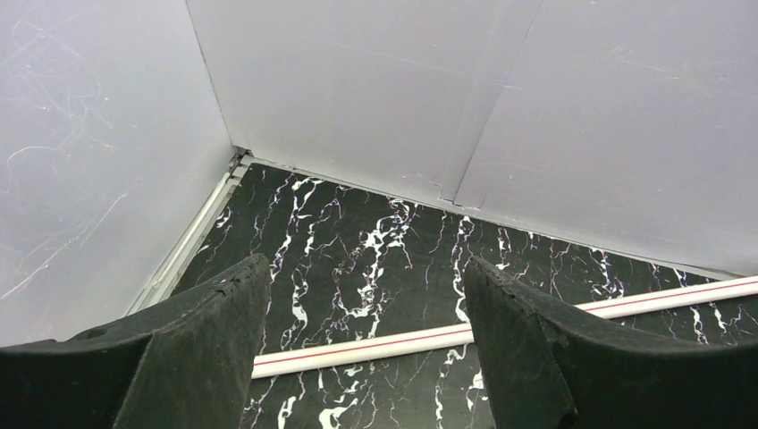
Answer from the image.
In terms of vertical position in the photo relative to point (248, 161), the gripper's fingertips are further down.
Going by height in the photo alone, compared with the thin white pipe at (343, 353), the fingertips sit higher.
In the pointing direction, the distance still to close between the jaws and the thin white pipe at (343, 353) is 3.6 in.
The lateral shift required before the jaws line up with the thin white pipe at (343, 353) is 1.2 in left.
